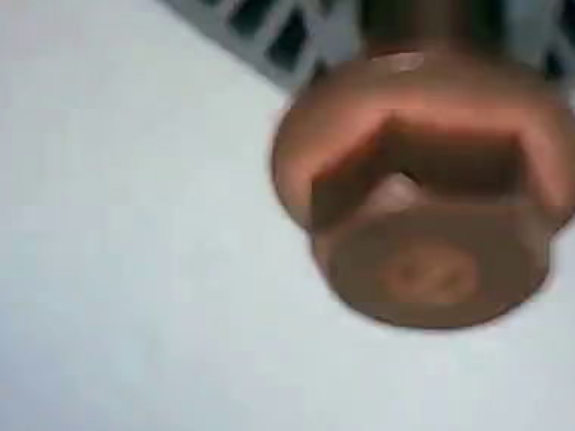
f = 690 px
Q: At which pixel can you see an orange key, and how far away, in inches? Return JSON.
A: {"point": null, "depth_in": null}
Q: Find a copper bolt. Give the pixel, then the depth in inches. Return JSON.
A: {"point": [432, 194], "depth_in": 2.5}
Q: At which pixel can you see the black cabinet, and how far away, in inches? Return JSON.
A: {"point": null, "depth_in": null}
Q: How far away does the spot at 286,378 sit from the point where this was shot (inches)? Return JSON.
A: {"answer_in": 10.7}
